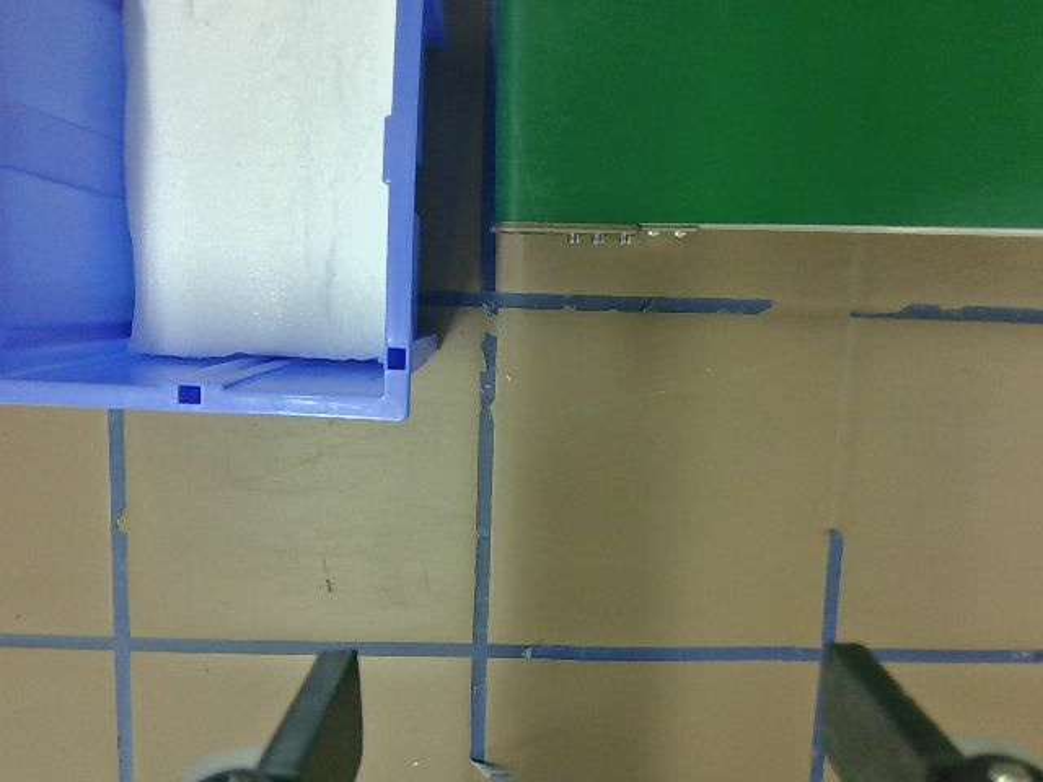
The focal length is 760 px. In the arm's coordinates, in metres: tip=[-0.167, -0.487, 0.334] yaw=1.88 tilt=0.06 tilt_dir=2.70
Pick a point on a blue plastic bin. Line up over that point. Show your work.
Blue plastic bin: pixel (67, 264)
Where the gripper would land: (529, 445)
Offset right in the picture ≈ -0.241 m
Offset up in the picture ≈ 0.115 m
Picture right, in the arm's axes = (cos(yaw), sin(yaw)) = (cos(1.88), sin(1.88)) = (-0.304, 0.953)
Picture up, in the arm's axes = (-sin(yaw), cos(yaw)) = (-0.953, -0.304)
Move = offset right × picture right + offset up × picture up = -0.241 × (-0.304, 0.953) + 0.115 × (-0.953, -0.304) = (-0.036, -0.265) m
Target = tip + move = (-0.167, -0.487) + (-0.036, -0.265) = (-0.203, -0.752) m
Distance to move = √((-0.036)² + (-0.265)²) = 0.267 m
Lined up to begin with (within 0.02 m)? 0.267 ≥ 0.02, so no
